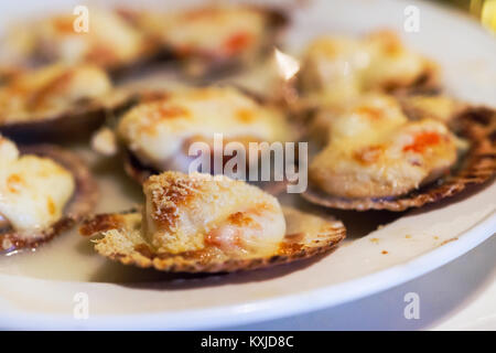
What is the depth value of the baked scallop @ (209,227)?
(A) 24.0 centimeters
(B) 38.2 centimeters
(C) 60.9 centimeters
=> (A) 24.0 centimeters
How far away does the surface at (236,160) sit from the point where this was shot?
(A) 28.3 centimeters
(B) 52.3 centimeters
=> (A) 28.3 centimeters
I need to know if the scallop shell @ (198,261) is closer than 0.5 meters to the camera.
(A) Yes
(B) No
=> (A) Yes
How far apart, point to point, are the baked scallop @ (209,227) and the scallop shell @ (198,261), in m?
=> 0.013 meters.
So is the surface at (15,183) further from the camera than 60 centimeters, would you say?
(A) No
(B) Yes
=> (A) No
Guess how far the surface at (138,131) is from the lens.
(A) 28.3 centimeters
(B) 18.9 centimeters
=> (A) 28.3 centimeters
